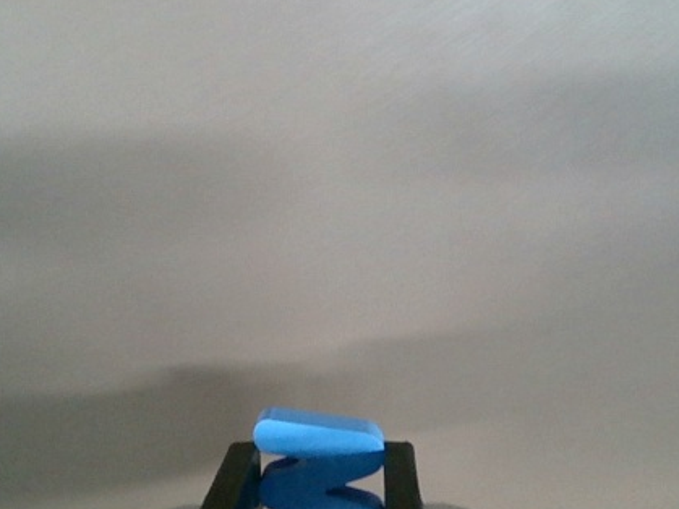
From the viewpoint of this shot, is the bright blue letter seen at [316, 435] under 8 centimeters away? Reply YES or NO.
NO
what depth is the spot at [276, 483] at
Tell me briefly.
14.8 centimeters from the camera.
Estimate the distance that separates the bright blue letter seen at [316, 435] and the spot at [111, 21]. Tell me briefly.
Just about 12.9 centimeters.
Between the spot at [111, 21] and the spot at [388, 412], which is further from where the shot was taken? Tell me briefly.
The spot at [388, 412].
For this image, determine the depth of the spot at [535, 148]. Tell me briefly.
Estimated at 20.6 centimeters.
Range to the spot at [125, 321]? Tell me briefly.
It's 20.3 centimeters away.
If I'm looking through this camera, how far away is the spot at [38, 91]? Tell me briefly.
Depth: 18.2 centimeters.
